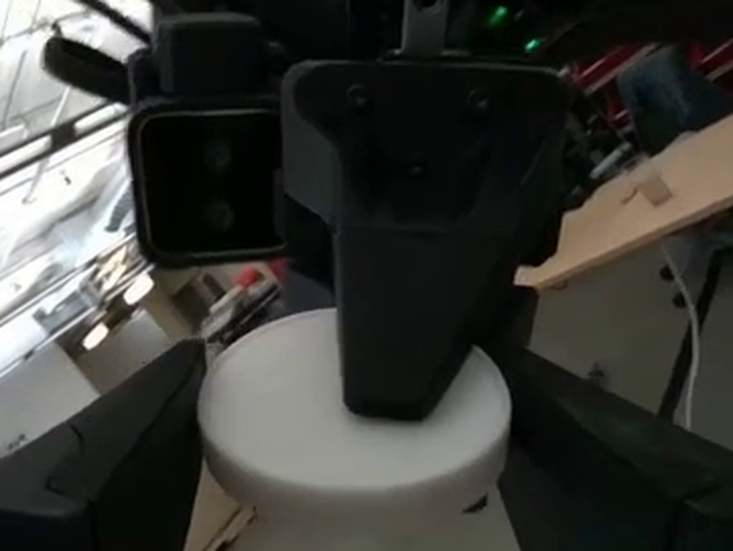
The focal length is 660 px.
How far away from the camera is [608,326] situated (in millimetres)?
3417

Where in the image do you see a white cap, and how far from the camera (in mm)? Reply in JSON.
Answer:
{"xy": [354, 427], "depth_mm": 91}

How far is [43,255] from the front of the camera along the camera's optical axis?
5.393 m

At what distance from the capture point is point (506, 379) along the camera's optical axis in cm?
9.8

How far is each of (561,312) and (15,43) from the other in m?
3.591

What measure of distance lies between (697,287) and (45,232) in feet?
15.912

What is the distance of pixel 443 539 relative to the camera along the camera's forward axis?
302.6 cm

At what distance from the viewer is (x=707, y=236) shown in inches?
129.36

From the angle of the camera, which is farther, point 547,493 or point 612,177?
point 612,177

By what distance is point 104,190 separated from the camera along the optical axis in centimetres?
563.3

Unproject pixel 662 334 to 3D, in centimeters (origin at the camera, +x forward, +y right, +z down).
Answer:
(300.6, 127.3, 25.3)

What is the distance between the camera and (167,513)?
0.257ft

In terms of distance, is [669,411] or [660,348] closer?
[669,411]

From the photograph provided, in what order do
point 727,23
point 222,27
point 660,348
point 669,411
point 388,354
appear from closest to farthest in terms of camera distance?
1. point 388,354
2. point 222,27
3. point 727,23
4. point 669,411
5. point 660,348

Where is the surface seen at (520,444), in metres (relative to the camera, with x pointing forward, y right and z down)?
(0.093, 0.021, 0.023)

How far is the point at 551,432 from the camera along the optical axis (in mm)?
86

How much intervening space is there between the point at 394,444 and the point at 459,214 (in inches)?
1.51

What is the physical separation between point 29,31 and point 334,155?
437.5 cm
